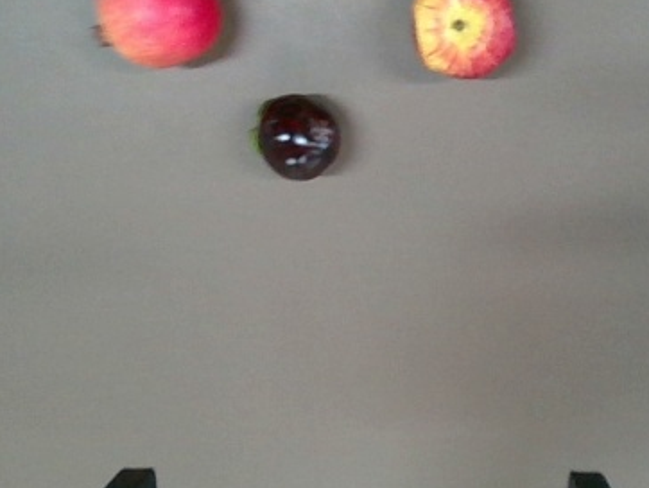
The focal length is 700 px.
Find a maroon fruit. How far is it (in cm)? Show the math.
Location: (298, 130)
Endpoints: (264, 104), (327, 166)
Size in pixels = √((327 − 264)² + (166 − 104)²) = 88 px
True size ≈ 6.1 cm
Depth = focal length × true size ÷ size in pixels = 700 × 6.1 ÷ 88 = 48.5 cm
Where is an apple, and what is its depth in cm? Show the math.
Location: (461, 13)
Endpoints: (415, 24), (513, 24)
Size in pixels = 513 − 415 = 98 px
True size ≈ 6.3 cm
Depth = focal length × true size ÷ size in pixels = 700 × 6.3 ÷ 98 = 45.0 cm
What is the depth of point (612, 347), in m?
0.56
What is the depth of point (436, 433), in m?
0.60
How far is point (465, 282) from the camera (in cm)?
55.8
